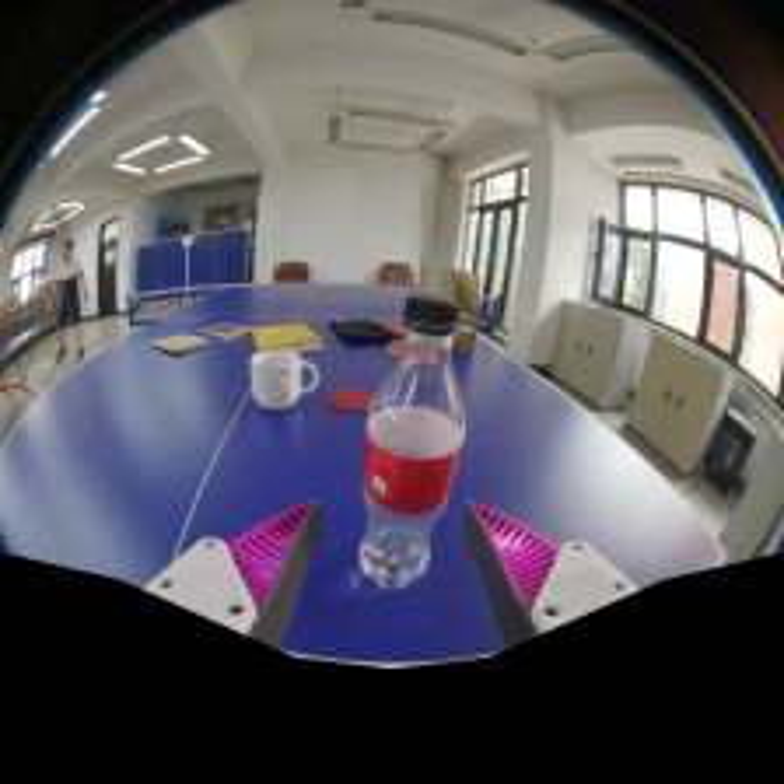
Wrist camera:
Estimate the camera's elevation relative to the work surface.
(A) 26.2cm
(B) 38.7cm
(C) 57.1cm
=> A
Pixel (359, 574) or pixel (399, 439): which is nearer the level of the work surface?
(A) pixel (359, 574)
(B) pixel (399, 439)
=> A
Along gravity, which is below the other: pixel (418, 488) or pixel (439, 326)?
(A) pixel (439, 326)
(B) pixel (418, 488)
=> B
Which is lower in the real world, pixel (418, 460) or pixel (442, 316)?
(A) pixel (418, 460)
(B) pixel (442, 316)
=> A
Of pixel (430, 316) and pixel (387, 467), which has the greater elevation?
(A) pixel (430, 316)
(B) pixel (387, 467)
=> A
